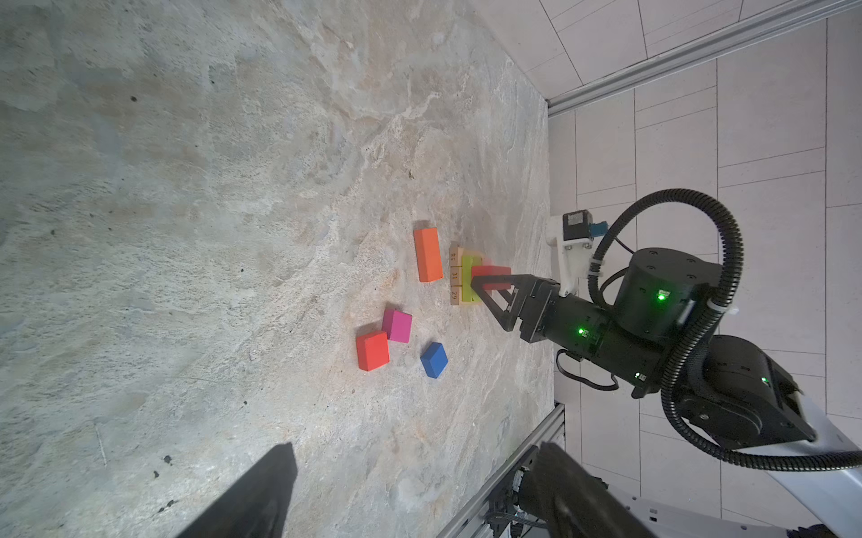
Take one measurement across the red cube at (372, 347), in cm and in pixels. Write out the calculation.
True size ≈ 3.4 cm
Edges: (371, 332), (374, 368)
Size in the image = √((374 - 371)² + (368 - 332)²) = 36 px
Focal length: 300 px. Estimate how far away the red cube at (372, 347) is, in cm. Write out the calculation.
Distance from the camera = focal length × true size / size in the image = 300 × 3.4 / 36 = 28.3 cm
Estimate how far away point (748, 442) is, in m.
0.238
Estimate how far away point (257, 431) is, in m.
0.229
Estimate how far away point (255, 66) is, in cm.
23.1
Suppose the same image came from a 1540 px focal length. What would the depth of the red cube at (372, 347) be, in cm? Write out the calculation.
Distance from the camera = focal length × true size / size in the image = 1540 × 3.4 / 36 = 145.4 cm
